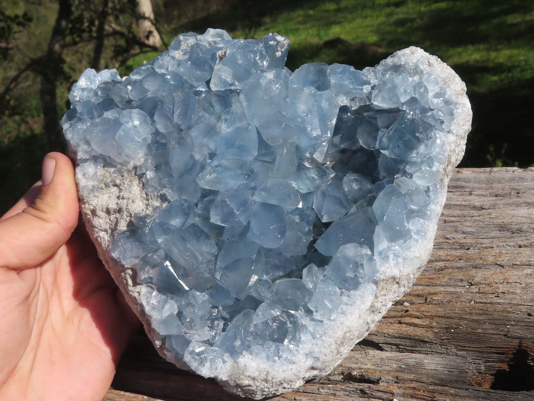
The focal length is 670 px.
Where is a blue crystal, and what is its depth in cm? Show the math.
Location: (259, 186)
Endpoints: (80, 192), (446, 159)
Size in the image = √((446 − 80)² + (192 − 159)²) = 367 px
True size ≈ 17.0 cm
Distance from the camera = focal length × true size ÷ size in the image = 670 × 17.0 ÷ 367 = 31.0 cm
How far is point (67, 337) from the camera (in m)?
0.34
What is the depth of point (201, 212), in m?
0.31
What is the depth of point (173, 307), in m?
0.30
